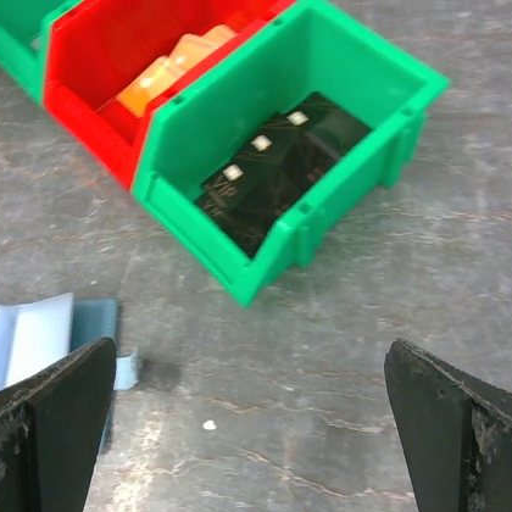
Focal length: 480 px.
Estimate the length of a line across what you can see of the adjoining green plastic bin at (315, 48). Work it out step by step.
True size: about 18.3 cm
Edge pixels: (179, 239), (386, 41)
Size in the image = sqrt((386 - 179)^2 + (239 - 41)^2) = 286 px
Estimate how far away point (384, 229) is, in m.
0.342
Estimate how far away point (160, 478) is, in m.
0.297
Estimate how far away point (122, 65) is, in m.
0.394
